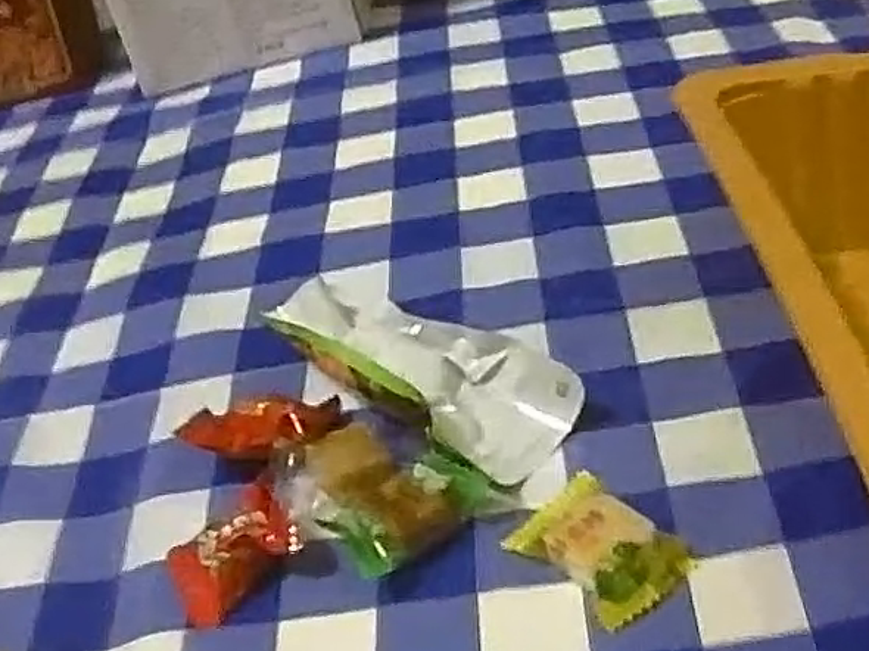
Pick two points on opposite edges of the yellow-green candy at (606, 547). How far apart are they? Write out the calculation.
Real size ≈ 2.5 cm
Edge pixels: (575, 585), (636, 511)
Size in the image = sqrt((636 - 575)^2 + (585 - 511)^2) = 96 px
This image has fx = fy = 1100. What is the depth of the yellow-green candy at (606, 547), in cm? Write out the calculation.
Distance = focal length * real size / size in the image = 1100 * 2.5 / 96 = 28.6 cm
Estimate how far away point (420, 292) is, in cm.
39.1
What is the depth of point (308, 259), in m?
0.418
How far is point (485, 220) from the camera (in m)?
0.420
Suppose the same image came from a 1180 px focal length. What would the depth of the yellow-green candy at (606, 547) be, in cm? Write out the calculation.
Distance = focal length * real size / size in the image = 1180 * 2.5 / 96 = 30.7 cm
